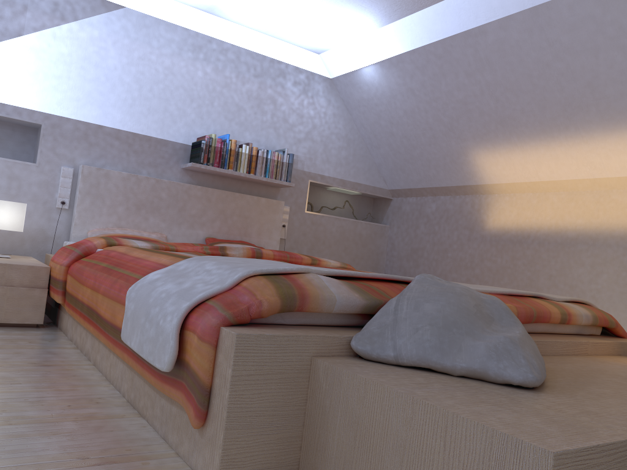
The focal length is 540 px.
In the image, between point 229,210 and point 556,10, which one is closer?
point 556,10

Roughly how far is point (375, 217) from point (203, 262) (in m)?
4.11

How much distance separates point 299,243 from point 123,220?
5.20ft

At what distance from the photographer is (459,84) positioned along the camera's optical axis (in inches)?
158

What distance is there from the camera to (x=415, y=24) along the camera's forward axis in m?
3.98

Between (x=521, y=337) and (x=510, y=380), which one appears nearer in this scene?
(x=510, y=380)

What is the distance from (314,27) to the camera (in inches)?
172

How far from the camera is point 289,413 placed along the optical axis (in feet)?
4.26

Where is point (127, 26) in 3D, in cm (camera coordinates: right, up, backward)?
(-137, 154, -399)

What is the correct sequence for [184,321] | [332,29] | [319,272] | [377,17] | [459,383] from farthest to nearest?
[332,29], [377,17], [319,272], [184,321], [459,383]

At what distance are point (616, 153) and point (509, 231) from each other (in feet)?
3.39

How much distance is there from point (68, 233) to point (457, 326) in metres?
3.23

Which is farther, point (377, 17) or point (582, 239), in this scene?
point (377, 17)

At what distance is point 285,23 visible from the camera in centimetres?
436

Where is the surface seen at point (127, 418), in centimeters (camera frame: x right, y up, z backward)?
(-56, -55, -163)

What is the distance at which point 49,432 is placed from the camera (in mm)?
1447

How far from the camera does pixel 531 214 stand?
13.6 ft

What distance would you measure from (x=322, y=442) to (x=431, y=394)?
320 millimetres

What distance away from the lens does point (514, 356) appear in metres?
1.27

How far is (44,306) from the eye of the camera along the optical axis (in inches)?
114

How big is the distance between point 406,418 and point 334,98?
4320 millimetres

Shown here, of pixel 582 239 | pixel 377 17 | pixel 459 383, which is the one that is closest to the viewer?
pixel 459 383

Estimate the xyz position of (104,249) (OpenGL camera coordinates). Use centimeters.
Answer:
(-108, -7, -280)
